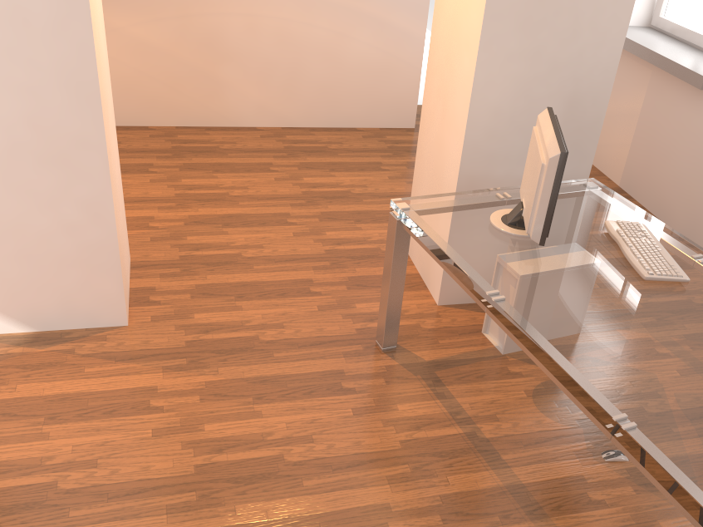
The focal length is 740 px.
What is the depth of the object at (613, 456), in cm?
303.3
